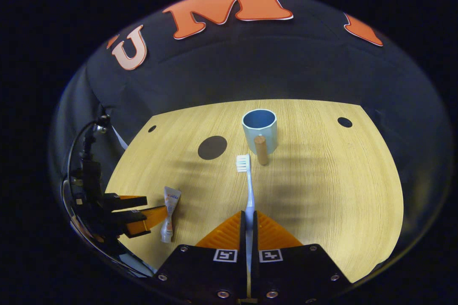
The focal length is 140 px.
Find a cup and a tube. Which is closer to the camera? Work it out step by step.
Cup: pixel (260, 117), depth ≈ 31.8 cm
Tube: pixel (171, 194), depth ≈ 26.2 cm
Depths: 26.2 < 31.8
Answer: tube
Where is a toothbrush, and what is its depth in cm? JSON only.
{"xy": [243, 158], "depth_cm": 14.7}
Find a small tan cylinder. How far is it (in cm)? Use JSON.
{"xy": [260, 143], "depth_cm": 24.2}
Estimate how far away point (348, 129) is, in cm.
33.0
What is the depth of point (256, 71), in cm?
36.8
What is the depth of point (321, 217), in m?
0.202
